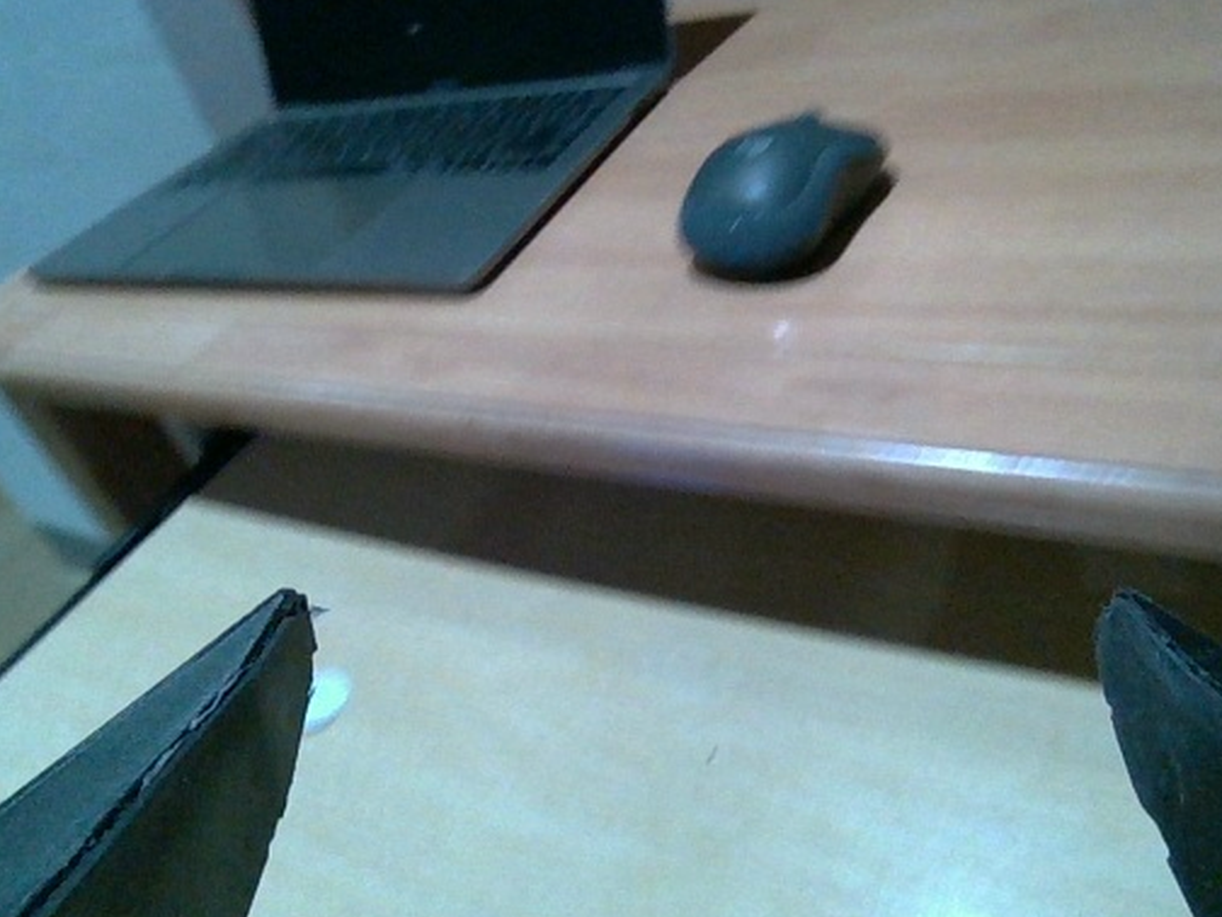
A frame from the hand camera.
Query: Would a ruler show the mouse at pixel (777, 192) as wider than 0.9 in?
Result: Yes.
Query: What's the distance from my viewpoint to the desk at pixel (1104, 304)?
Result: Roughly 26.5 cm from the viewpoint.
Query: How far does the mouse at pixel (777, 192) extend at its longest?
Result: About 6.6 cm.
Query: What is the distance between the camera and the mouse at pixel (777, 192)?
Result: I'd say 30.4 cm.
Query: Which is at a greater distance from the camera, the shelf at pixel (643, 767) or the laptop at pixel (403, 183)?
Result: The laptop, it's more distant.
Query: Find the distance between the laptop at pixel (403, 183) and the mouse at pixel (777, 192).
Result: Straight line: 20.9 cm.
